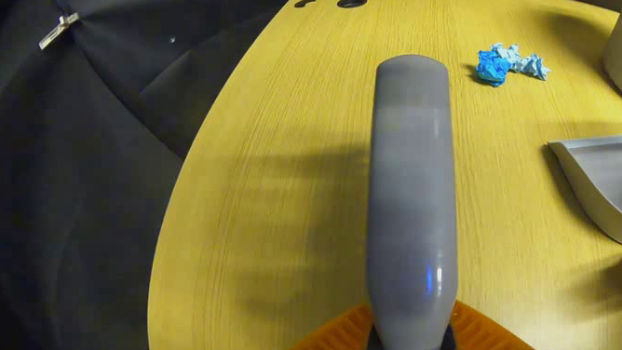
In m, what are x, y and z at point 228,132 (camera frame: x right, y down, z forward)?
(-0.097, -0.053, 0.334)

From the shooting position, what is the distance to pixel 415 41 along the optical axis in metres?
0.35

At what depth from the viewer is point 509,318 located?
0.16 metres

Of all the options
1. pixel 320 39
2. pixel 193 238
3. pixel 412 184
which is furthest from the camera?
pixel 320 39

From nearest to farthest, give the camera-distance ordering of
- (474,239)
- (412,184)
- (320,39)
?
(412,184) → (474,239) → (320,39)

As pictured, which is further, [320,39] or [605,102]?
[320,39]

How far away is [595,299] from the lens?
13.8cm

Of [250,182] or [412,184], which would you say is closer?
[412,184]

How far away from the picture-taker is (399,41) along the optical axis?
0.35m

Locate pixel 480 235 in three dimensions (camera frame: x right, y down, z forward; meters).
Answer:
(0.132, 0.058, 0.204)

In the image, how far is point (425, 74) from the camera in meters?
0.12

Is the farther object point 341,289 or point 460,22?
point 460,22

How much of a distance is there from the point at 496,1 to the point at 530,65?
0.780 feet

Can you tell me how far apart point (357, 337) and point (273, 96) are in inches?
12.08

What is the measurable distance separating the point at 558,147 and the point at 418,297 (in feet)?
0.76

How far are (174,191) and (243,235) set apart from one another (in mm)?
113

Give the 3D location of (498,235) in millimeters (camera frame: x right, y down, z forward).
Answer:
(147, 58, 200)

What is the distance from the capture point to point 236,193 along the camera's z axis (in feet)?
0.94

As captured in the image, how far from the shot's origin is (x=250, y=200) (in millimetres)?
277

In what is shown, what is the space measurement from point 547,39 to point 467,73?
0.19 m

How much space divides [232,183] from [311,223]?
0.322ft

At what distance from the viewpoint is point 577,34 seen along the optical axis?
11.42 inches

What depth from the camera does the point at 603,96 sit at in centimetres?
22.7
